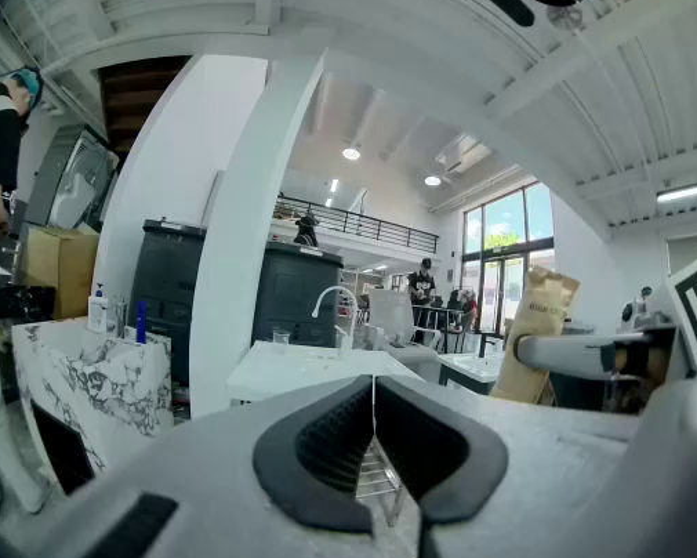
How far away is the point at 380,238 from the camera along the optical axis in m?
6.67

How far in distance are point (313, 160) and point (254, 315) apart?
617.6 cm

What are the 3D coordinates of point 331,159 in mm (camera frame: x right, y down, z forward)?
(-581, -3719, 5985)

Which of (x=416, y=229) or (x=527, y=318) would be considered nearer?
(x=527, y=318)

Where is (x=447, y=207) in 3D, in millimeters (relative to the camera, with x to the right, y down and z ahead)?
(3529, -2570, 6707)

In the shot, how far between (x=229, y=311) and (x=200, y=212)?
1.79 metres

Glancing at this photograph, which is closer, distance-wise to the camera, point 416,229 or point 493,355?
point 493,355

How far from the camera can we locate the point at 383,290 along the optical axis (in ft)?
6.05

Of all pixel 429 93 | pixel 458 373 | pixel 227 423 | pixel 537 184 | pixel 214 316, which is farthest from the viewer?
pixel 537 184

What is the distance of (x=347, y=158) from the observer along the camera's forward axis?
5.96 metres

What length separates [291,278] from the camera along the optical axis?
117.0 centimetres

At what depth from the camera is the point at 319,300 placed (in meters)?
1.08

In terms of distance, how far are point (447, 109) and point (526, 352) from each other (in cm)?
198.0

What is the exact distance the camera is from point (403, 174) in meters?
6.64

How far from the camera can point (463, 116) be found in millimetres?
1317

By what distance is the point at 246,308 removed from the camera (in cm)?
86.8

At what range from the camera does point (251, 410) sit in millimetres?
73

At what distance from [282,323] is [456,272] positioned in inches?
264.29

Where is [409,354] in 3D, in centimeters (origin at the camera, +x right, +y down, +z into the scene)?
(42.3, 54.0, 139.5)

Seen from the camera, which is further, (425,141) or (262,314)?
(425,141)

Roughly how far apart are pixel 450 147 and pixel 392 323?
546.7 centimetres

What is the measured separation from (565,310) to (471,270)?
7068 mm

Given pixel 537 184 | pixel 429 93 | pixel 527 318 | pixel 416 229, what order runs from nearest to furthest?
pixel 527 318 < pixel 429 93 < pixel 537 184 < pixel 416 229
